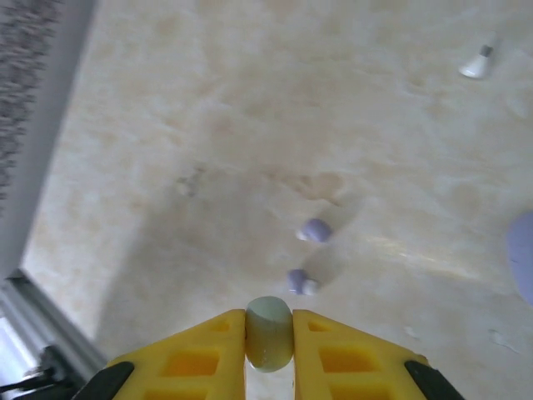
Input: Is the breadth of the tiny lavender earbud at column 315, row 229 smaller than 5 cm?
A. No
B. Yes
Output: B.
Input: Need depth of the tiny lavender earbud at column 315, row 229 from the camera.
A. 44.9 cm
B. 26.5 cm
Output: B.
